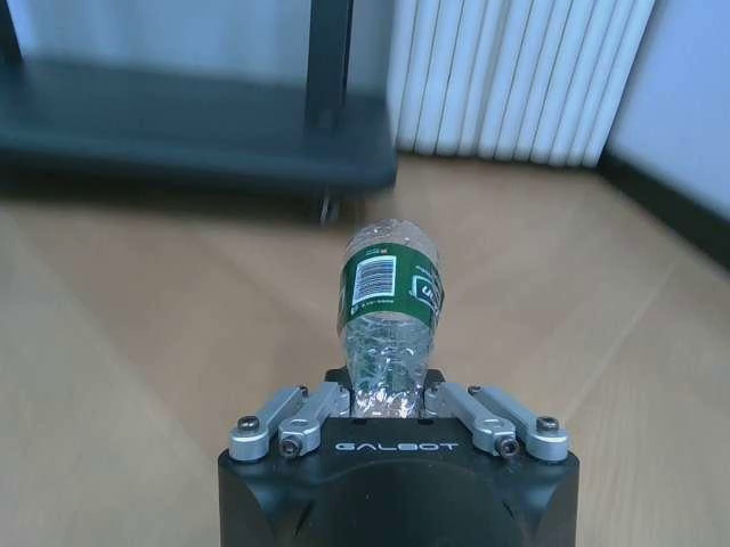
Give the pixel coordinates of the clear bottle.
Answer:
(390,301)

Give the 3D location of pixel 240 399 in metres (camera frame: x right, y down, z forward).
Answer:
(-0.078, 0.080, 0.291)

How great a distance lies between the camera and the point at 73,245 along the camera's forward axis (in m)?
0.42

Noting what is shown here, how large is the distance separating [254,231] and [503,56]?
0.47m

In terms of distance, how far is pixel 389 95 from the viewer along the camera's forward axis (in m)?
0.70

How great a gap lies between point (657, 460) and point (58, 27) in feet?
3.36

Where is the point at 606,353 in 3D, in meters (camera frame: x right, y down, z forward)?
(0.208, 0.064, 0.372)

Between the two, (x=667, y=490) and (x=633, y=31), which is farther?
(x=633, y=31)

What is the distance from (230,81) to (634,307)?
2.180 ft

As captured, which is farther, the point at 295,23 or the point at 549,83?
the point at 295,23

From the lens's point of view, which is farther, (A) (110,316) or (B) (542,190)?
(B) (542,190)

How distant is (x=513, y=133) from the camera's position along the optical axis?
2.360 feet

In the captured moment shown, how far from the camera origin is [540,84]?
679 millimetres

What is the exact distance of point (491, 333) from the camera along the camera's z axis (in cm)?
37.8

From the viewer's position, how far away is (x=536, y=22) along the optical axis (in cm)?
63.6

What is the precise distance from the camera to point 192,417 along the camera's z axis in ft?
0.90

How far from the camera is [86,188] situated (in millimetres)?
527

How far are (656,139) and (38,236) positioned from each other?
0.80m
